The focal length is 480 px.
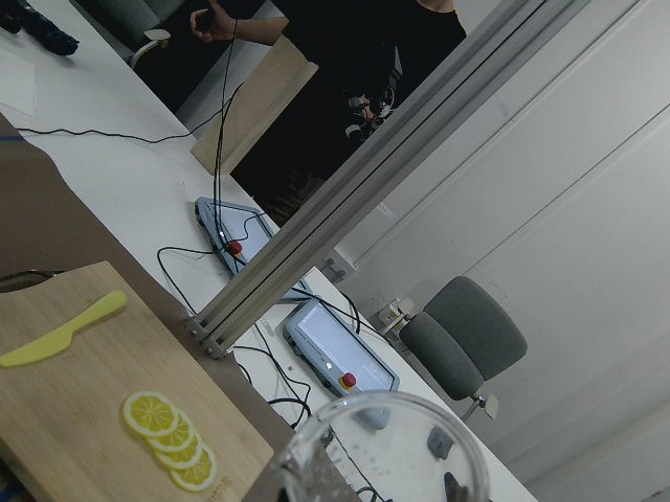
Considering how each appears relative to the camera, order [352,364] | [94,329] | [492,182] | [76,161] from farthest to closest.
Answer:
[492,182], [352,364], [76,161], [94,329]

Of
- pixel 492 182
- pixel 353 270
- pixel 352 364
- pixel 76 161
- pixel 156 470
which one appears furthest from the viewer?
pixel 353 270

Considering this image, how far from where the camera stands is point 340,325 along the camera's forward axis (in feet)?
3.819

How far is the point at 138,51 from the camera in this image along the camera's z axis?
7.277ft

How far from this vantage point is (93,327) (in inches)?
21.31

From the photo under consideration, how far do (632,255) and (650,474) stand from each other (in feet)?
3.104

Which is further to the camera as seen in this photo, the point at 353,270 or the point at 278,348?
the point at 353,270

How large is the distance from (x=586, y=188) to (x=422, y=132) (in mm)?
2040

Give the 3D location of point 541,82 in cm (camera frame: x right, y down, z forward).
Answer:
(93.4, -76.1, 219.8)

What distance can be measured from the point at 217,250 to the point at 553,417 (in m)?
2.235

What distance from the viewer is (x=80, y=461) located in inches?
17.05

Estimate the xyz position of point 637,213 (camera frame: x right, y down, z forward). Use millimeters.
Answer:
(1381, -163, 2219)

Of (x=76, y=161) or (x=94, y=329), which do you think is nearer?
(x=94, y=329)

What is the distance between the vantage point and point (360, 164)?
0.548m

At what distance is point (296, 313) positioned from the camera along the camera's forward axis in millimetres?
1067

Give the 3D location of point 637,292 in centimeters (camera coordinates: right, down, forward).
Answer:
(142.9, 20.4, 229.5)

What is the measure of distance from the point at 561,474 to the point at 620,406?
41.8 cm

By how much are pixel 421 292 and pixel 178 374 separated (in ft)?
6.943

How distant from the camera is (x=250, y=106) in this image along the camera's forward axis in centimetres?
123.7

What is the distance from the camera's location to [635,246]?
2.252 m

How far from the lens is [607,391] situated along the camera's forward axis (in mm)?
2430

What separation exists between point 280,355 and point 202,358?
340 mm

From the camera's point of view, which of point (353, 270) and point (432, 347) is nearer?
point (432, 347)
